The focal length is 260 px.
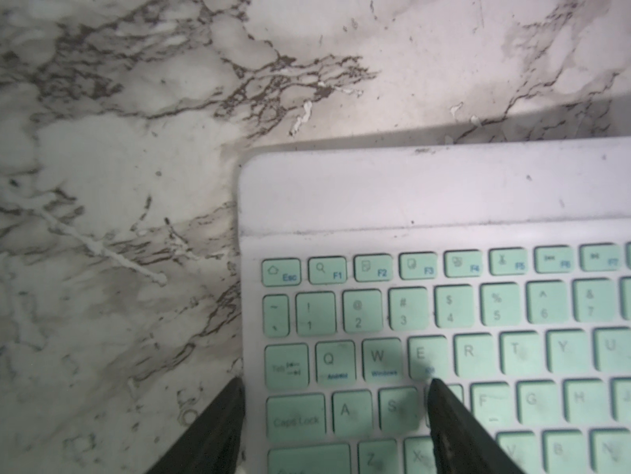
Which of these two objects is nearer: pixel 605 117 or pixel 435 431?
pixel 435 431

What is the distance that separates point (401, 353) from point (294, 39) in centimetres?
10.6

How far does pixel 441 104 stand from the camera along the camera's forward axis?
0.328 feet

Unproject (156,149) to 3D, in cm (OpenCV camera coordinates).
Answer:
(-5.1, -2.6, 8.8)

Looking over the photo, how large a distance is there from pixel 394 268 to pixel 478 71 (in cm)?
8.3

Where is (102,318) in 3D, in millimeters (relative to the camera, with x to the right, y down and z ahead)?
(-66, 24, 85)

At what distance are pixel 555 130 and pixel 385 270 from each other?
0.318 ft

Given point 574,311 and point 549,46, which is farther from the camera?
point 549,46

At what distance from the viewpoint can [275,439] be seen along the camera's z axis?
0.082 meters

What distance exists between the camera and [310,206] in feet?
0.290

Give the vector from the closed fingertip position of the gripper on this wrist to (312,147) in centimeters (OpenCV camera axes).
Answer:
(-0.6, -8.2, 0.3)

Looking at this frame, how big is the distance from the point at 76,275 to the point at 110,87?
0.182ft

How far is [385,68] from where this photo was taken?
0.097m

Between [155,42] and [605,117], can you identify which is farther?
[605,117]

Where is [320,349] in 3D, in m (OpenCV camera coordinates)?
(0.002, 0.034, 0.084)

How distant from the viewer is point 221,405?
0.083m

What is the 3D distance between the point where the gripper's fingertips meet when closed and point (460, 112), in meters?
0.110

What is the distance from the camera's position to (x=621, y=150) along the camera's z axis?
0.287 ft

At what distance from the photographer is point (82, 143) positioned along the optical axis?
0.280 ft

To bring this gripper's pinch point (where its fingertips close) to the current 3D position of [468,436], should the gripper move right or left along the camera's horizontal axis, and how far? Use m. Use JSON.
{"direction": "right", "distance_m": 0.030}

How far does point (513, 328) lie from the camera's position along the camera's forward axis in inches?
3.31

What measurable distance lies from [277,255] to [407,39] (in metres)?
0.090

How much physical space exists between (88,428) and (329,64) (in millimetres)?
135

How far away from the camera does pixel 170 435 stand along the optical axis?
86 millimetres
